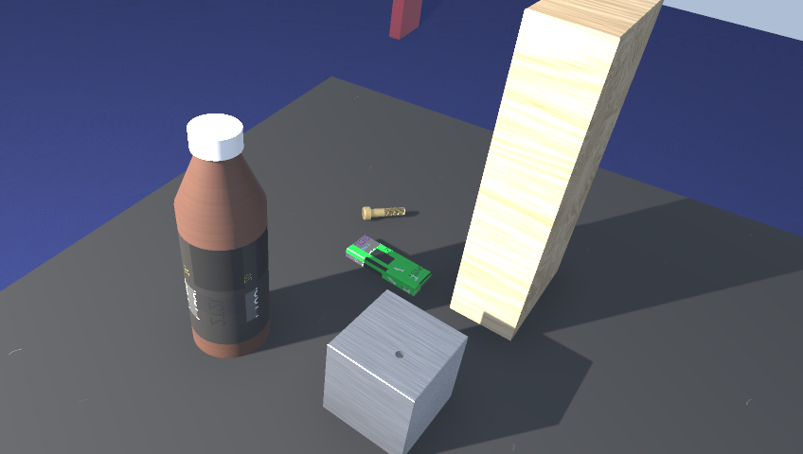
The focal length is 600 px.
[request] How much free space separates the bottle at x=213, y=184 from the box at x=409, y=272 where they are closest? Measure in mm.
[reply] ~91 mm
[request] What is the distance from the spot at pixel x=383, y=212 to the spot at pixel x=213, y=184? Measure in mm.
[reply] ~237 mm
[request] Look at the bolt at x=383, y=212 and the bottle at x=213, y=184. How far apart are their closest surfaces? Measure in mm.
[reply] ~139 mm
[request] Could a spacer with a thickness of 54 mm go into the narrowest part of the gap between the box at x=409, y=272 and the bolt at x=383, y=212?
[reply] nope
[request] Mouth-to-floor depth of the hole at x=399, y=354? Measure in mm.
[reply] ~5 mm
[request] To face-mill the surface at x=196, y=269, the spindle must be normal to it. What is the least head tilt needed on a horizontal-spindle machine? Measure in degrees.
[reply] ~0°
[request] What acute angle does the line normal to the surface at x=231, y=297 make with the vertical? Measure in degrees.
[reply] ~90°
